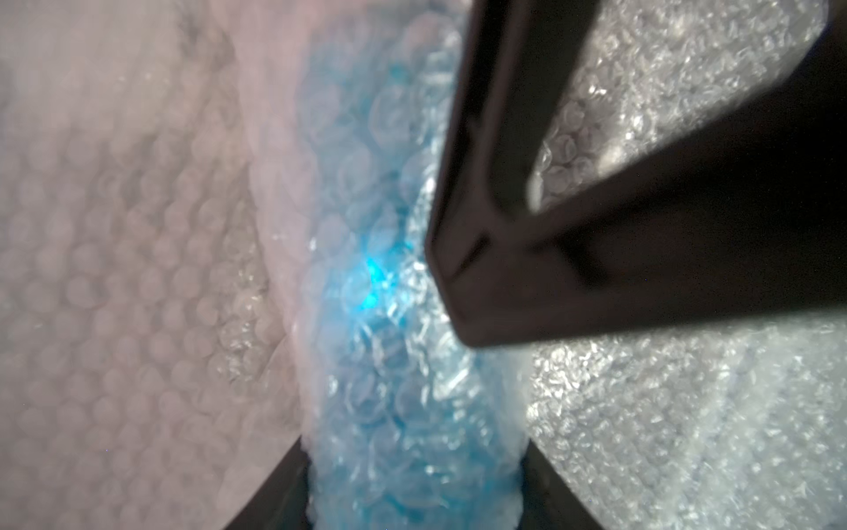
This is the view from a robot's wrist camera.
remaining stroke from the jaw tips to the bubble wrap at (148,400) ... 0.4 inches
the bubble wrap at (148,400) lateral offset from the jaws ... 3.7 inches left
